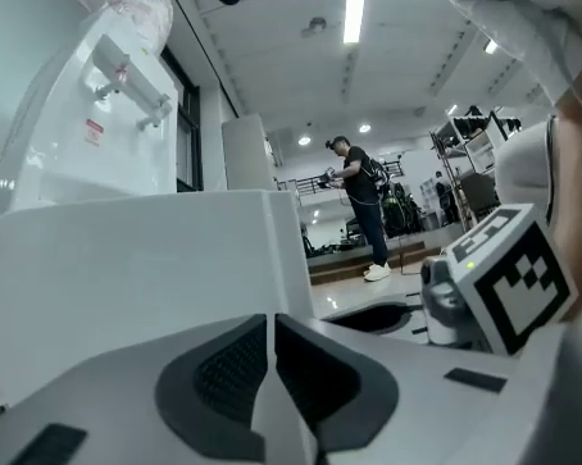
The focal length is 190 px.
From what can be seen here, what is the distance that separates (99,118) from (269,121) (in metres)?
3.445

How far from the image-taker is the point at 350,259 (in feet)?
8.031

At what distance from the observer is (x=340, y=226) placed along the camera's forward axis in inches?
240.93

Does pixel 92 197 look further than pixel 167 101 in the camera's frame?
No

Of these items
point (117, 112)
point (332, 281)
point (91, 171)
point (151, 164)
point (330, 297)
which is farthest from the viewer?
point (332, 281)

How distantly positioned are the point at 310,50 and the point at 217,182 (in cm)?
223.2

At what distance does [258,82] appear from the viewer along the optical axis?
2.377 meters

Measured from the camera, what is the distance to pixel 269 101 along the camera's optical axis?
281.5cm

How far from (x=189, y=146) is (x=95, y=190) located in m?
1.917

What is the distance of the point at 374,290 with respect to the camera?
1.416 metres

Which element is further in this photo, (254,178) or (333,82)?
(333,82)

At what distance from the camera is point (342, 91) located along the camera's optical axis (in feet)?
9.346

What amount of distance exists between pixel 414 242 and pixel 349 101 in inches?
104.89

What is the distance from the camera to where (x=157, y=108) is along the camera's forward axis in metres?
0.300

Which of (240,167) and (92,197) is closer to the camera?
(92,197)

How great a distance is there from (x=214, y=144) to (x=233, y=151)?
24.5cm

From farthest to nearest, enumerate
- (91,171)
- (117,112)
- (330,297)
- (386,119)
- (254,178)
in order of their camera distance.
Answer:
(386,119) → (254,178) → (330,297) → (117,112) → (91,171)

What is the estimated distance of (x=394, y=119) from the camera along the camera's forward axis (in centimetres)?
380.3

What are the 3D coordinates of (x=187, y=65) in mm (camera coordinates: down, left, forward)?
(-1921, 1131, 1577)

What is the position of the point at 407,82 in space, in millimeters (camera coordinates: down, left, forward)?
(-2653, -2181, 2721)

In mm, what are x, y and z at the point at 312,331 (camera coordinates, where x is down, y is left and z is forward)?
(49, -11, 92)

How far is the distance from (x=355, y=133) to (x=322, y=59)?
2.282 meters

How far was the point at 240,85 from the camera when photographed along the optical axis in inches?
92.29
